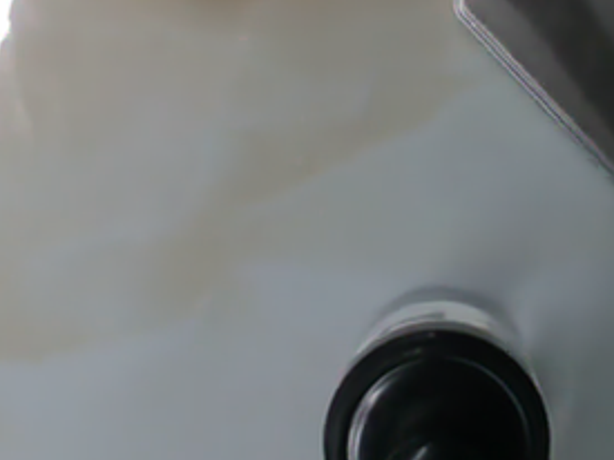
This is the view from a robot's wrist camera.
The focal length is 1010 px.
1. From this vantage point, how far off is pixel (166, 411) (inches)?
16 inches.
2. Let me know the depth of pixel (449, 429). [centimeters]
25 centimeters.
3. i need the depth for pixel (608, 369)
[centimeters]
39 centimeters.
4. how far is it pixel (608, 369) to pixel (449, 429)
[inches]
6 inches.
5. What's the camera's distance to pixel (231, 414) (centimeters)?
41 centimeters.
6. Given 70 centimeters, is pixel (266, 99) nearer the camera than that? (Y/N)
Y.
